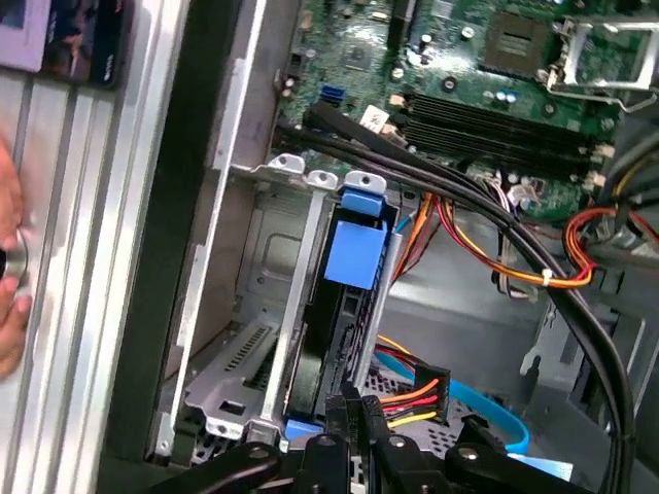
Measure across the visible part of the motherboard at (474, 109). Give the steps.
Real size: about 24.9 cm
Endpoints: (282, 109), (620, 109)
Size in the image = 620 - 282 = 338 px
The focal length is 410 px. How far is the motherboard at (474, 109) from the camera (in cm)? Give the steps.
Distance from the camera = focal length * real size / size in the image = 410 * 24.9 / 338 = 30.2 cm
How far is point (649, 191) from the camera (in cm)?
29.1
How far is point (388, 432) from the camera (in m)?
0.120
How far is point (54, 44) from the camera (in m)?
0.321
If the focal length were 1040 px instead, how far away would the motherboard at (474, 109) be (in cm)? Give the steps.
Distance from the camera = focal length * real size / size in the image = 1040 * 24.9 / 338 = 76.6 cm
